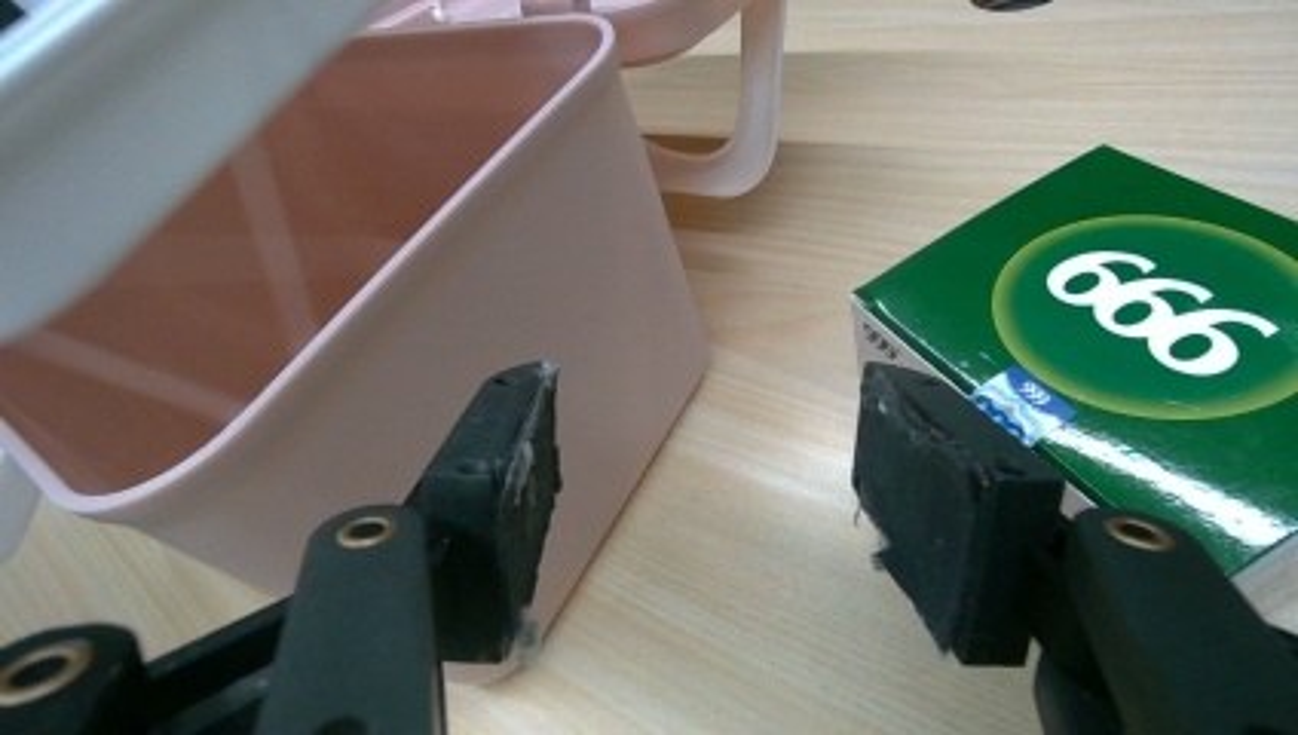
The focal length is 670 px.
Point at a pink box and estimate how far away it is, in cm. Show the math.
Location: (460, 277)
Opposite edges: (193, 555), (645, 160)
Apparent size = sqrt((645 - 193)**2 + (555 - 160)**2) = 600 px
Actual size ~ 13.8 cm
Distance from the camera = focal length * actual size / apparent size = 670 * 13.8 / 600 = 15.4 cm
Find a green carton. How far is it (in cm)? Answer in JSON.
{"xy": [1118, 353], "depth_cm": 12.5}
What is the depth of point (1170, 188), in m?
0.148
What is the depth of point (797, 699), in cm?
17.3
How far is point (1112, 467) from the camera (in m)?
0.114
